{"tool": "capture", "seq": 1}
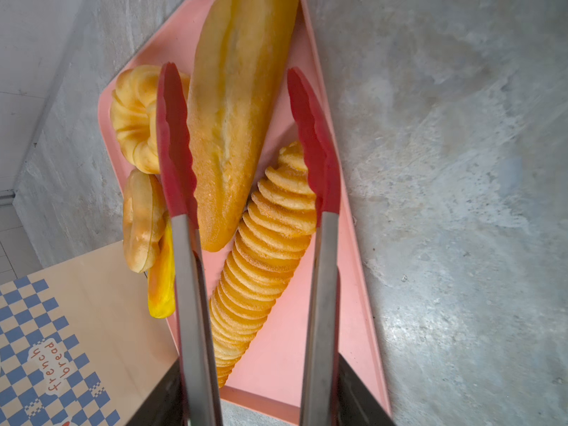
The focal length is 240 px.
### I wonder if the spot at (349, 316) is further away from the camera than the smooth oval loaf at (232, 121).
yes

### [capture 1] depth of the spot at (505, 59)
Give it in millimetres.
136 millimeters

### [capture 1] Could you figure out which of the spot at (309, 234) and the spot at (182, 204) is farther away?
the spot at (309, 234)

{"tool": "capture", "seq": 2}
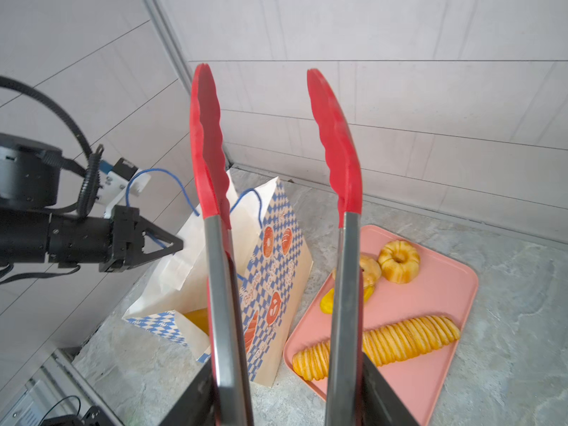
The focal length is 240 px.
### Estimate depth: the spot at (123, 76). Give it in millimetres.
615 millimeters

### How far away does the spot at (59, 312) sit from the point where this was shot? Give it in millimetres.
608 millimeters

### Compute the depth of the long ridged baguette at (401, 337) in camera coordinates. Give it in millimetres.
435 millimeters

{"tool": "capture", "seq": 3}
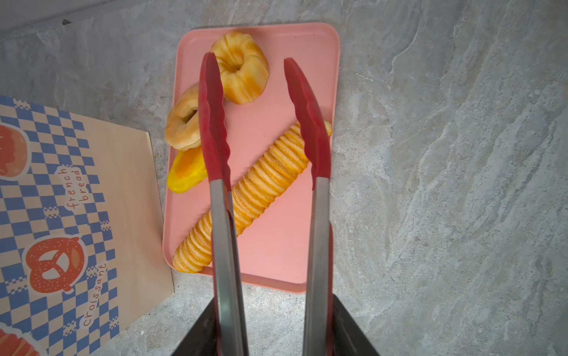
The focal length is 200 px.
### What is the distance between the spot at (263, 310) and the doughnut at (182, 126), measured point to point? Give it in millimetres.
298 millimeters

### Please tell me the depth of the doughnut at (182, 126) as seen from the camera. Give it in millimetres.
293 millimeters

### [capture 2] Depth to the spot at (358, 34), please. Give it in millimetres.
447 millimeters

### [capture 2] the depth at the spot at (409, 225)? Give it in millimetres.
606 millimeters

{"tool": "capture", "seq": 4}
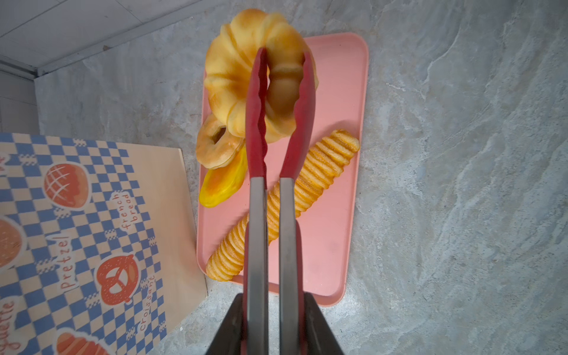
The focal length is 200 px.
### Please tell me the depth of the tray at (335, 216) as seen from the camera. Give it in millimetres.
310 millimeters

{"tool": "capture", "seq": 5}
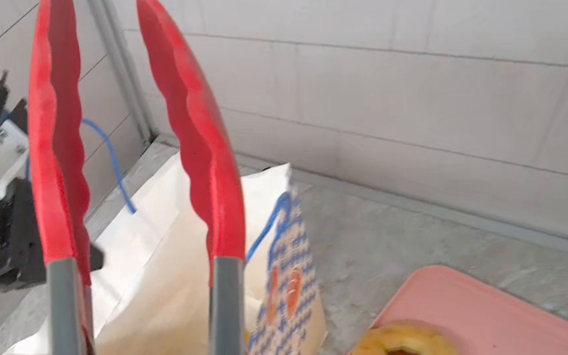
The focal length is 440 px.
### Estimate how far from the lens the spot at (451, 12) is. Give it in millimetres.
570 millimeters

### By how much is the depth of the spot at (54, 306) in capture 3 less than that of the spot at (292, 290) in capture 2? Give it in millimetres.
294 millimeters

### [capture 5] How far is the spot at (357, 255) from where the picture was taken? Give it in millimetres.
664 millimeters

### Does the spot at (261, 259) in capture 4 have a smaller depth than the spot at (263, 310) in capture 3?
yes

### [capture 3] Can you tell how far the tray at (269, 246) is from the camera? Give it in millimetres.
324 millimeters

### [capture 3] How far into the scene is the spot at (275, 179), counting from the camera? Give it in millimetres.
292 millimeters

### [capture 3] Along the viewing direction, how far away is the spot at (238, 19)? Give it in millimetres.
331 millimeters

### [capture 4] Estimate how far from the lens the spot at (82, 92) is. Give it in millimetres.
471 millimeters

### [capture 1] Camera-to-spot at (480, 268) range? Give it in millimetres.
159 millimeters

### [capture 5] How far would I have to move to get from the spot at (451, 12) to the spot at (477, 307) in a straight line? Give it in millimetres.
305 millimeters

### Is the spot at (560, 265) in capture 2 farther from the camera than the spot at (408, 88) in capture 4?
yes

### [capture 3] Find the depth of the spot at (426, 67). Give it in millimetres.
280 millimeters

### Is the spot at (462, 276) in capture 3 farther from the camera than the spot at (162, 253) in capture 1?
yes

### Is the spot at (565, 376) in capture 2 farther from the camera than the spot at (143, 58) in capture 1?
yes

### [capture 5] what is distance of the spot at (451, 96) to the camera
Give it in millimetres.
625 millimeters

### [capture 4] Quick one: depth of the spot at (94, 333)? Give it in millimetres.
215 millimeters

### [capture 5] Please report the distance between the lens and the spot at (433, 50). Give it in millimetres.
602 millimeters

